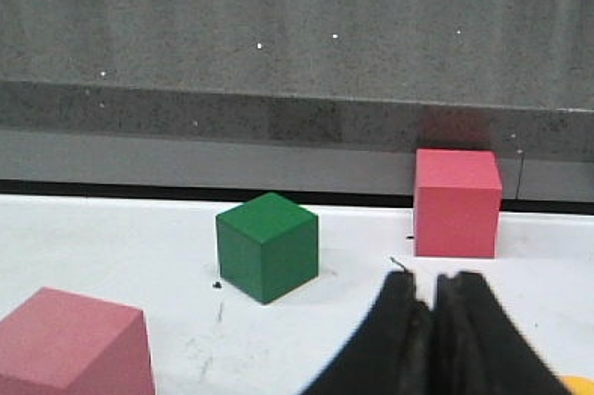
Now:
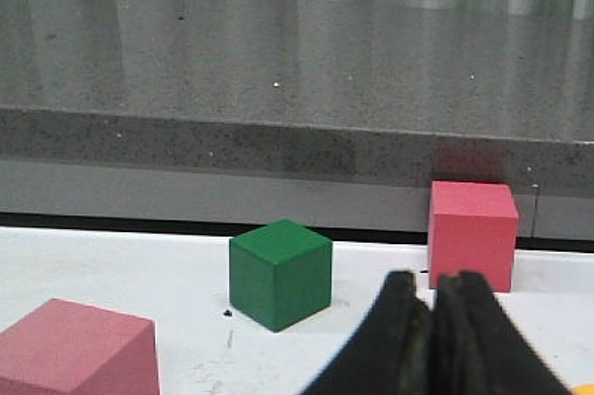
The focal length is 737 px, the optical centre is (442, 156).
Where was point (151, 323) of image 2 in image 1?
[140, 312]
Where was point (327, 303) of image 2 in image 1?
[315, 274]
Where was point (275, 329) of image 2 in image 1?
[264, 302]
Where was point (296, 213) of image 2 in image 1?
[283, 178]
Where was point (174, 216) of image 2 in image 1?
[161, 182]
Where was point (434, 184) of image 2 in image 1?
[419, 152]
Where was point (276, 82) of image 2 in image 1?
[260, 42]
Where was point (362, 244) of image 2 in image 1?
[349, 209]
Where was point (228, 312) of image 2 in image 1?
[217, 284]
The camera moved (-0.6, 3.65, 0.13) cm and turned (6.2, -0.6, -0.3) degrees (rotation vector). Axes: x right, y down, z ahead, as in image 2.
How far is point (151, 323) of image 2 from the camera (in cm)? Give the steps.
Match in image 1: (140, 312)
Lens distortion: small
Corrected for the turn = (140, 312) rotated by (-6.2, 0.6, 0.3) degrees = (139, 395)
Parallax in y = 395 − 323 = 72 px
Pixels from centre = 395 − 156 = 239 px
Depth = (focal length × move down − pixels from centre × move ahead) / parallax = (737 × 3.65 − 239 × 0.13) / 72 = (2690.05 − 31.07) / 72 = 2658.98 / 72 = 36.9 cm
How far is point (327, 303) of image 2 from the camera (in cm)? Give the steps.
Match in image 1: (315, 274)
Lens distortion: small
Corrected for the turn = (315, 274) rotated by (-6.2, 0.6, 0.3) degrees = (319, 357)
Parallax in y = 357 − 303 = 54 px
Pixels from centre = 357 − 156 = 201 px
Depth = (focal length × move down − pixels from centre × move ahead) / parallax = (737 × 3.65 − 201 × 0.13) / 54 = (2690.05 − 26.13) / 54 = 2663.92 / 54 = 49.3 cm
